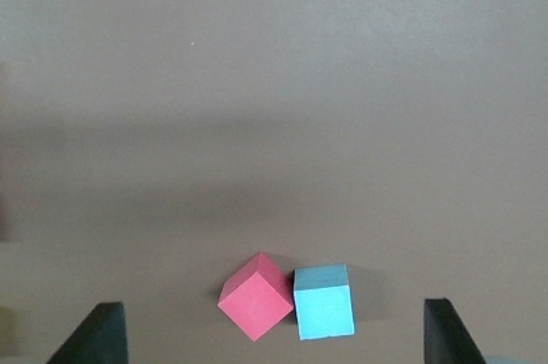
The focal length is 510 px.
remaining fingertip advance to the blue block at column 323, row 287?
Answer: 378 mm.
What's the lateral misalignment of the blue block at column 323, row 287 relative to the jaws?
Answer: Right by 29 mm.
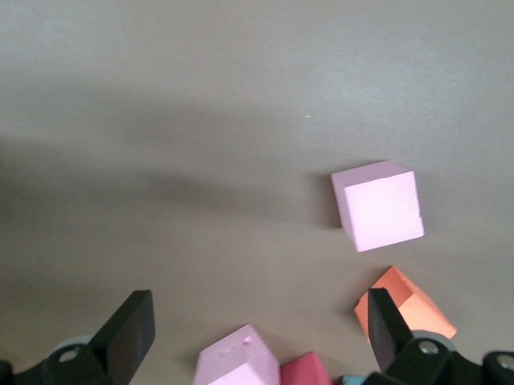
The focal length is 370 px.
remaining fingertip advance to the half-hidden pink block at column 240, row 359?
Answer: 160 mm.
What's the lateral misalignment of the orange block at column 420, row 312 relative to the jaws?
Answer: Right by 134 mm.
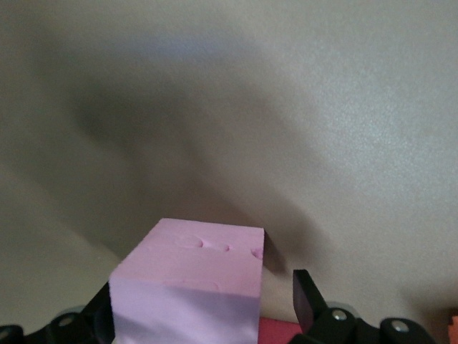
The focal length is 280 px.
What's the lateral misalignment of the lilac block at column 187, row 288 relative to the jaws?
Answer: Left by 6 mm.
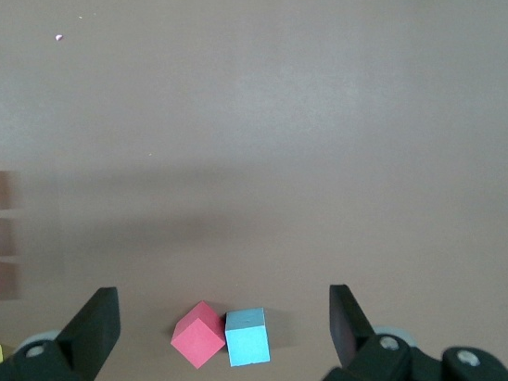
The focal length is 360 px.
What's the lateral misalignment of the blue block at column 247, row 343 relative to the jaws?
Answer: Right by 13 mm.
